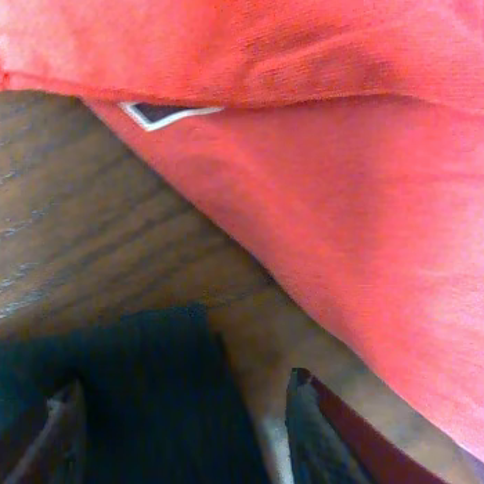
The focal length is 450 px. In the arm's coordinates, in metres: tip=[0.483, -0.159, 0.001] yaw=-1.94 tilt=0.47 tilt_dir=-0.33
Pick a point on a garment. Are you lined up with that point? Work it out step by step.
Garment: pixel (403, 162)
Spot straight below the gripper: (182, 400)
Gap right in the picture: about 0.044 m
Gap up in the picture: about 0.051 m
Picture right, in the arm's axes = (cos(yaw), sin(yaw)) = (cos(-1.94), sin(-1.94)) = (-0.361, -0.933)
Picture up, in the arm's axes = (-sin(yaw), cos(yaw)) = (0.933, -0.361)
Move = gap right * picture right + gap up * picture up = 0.044 * (-0.361, -0.933) + 0.051 * (0.933, -0.361) = (0.032, -0.059) m
New position = tip + move = (0.483, -0.159) + (0.032, -0.059) = (0.515, -0.218) m
Distance to move = sqrt(0.032^2 + (-0.059)^2) = 0.067 m
Lined up (within 0.02 m)? 0.067 >= 0.02, so no
